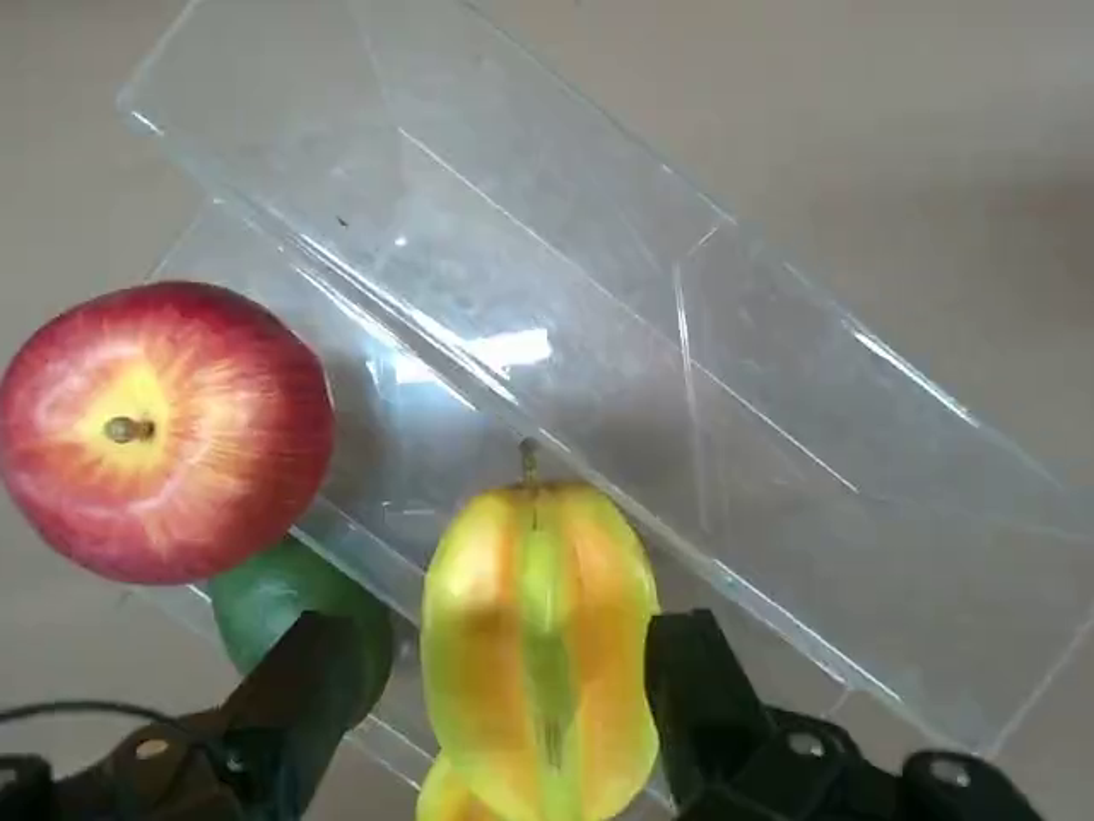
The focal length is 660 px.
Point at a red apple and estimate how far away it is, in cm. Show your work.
Location: (168, 414)
Edge pixels: (166, 283), (166, 582)
Apparent span = 582 − 283 = 299 px
Physical span ≈ 7.5 cm
Distance from the camera = focal length × physical span / apparent span = 660 × 7.5 / 299 = 16.6 cm
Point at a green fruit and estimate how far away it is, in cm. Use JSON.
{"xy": [264, 594], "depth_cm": 23.7}
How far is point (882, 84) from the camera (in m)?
0.322
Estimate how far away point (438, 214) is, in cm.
31.3
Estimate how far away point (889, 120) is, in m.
0.323
